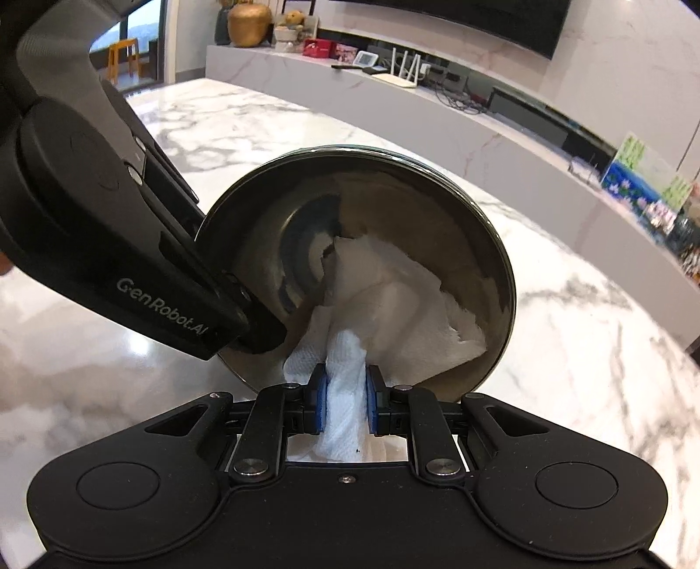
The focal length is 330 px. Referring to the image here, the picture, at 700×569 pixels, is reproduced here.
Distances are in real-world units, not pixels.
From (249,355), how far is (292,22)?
2.15 metres

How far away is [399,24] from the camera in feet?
3.94

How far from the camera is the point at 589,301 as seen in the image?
0.28 meters

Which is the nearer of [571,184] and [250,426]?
[250,426]

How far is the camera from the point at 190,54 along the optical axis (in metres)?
1.86

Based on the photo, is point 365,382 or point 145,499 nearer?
point 145,499

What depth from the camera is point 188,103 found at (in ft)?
1.47

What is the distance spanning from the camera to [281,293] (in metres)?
0.13

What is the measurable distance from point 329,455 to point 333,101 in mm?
1673

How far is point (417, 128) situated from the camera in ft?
4.12

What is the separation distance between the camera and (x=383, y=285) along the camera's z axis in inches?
4.83

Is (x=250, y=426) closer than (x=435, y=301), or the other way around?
(x=250, y=426)

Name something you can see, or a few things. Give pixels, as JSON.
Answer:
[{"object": "bowl", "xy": [393, 197]}]

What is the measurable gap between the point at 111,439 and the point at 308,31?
2.19 metres

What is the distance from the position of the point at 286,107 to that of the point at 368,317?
0.48 meters

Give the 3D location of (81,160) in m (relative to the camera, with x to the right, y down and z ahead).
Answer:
(-0.052, -0.026, 0.044)

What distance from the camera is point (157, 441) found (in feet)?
0.19

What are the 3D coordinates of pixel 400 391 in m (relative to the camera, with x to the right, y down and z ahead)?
(0.017, 0.031, 0.101)
